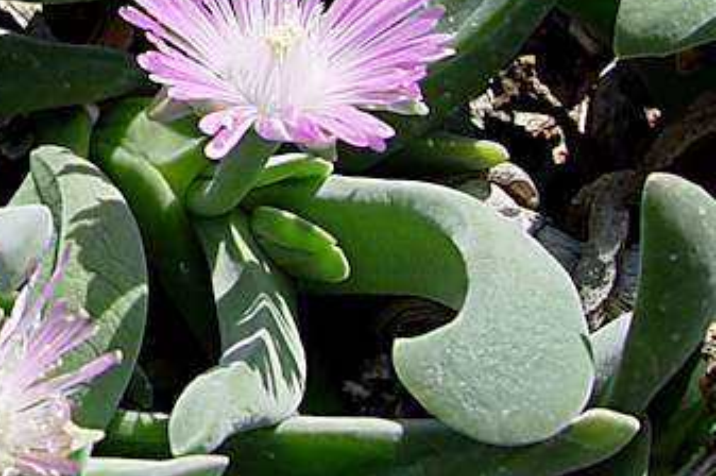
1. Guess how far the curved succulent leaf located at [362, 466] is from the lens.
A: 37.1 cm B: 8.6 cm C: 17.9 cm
A
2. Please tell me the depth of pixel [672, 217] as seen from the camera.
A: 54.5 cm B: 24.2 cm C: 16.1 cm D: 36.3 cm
D
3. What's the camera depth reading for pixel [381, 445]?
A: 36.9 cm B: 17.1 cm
A
